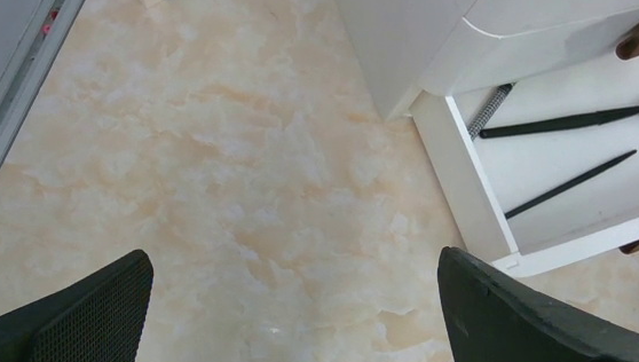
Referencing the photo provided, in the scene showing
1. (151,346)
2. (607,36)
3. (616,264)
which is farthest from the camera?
(616,264)

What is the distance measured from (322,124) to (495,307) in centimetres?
30.6

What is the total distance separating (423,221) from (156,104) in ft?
0.754

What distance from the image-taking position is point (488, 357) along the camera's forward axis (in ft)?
0.366

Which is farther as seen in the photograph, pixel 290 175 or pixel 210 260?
pixel 290 175

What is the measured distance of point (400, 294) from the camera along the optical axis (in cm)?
37.6

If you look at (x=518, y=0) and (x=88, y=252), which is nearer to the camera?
(x=518, y=0)

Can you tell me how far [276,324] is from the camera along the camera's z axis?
35.7cm

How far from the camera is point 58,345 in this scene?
0.286 feet

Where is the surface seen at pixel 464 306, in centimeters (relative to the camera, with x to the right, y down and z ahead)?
(3.7, 3.2, 12.7)

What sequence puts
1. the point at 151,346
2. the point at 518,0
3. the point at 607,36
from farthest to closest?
the point at 151,346 → the point at 607,36 → the point at 518,0

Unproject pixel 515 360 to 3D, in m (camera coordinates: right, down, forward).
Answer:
(0.038, 0.035, 0.098)

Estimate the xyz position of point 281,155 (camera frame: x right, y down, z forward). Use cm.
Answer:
(-3.1, -2.0, 39.1)

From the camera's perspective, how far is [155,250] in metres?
0.358

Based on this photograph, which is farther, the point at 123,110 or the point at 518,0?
the point at 123,110

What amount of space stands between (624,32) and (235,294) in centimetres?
31.2

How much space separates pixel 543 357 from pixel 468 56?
9.01 inches

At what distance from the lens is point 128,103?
0.384 meters

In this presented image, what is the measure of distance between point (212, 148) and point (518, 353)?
1.044ft

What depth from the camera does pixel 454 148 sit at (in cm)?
35.1

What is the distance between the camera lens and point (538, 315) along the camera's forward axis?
9.3cm

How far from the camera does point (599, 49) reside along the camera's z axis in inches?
13.45

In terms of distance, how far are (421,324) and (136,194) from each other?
236 millimetres
